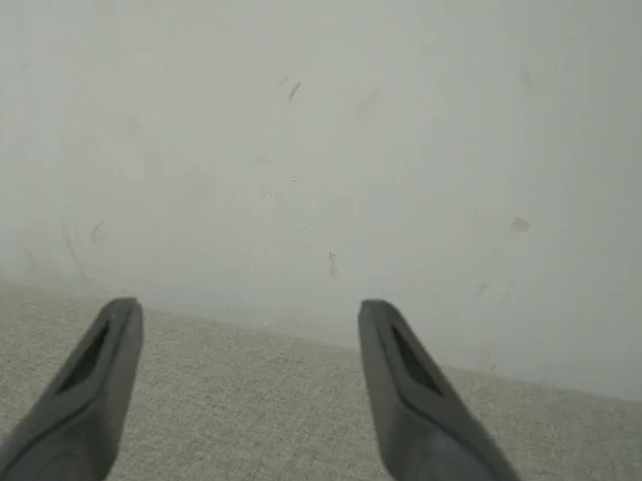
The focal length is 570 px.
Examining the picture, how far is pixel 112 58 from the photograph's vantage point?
42.4cm

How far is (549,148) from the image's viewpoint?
35.1 centimetres

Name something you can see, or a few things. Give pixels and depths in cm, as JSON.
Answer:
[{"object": "pale wall", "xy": [258, 38], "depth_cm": 38.0}]

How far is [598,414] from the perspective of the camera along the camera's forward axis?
275 millimetres

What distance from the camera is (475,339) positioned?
41.9 centimetres

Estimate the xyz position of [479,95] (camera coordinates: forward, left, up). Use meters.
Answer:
(0.351, -0.093, 0.087)

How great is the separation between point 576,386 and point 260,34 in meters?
0.321

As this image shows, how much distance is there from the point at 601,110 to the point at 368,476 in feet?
0.790

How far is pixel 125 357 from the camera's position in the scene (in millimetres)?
93

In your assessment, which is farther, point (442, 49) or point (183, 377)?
point (442, 49)

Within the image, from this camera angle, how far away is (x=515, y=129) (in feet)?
1.158

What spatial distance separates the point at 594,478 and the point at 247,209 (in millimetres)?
290

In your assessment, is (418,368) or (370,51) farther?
(370,51)

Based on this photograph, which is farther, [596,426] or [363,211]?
[363,211]

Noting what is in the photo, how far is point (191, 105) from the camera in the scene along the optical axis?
0.419m

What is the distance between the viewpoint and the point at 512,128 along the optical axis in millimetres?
353

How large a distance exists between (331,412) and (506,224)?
0.185 metres

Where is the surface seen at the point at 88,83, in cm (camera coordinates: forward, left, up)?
(44.2, 18.8, 12.8)
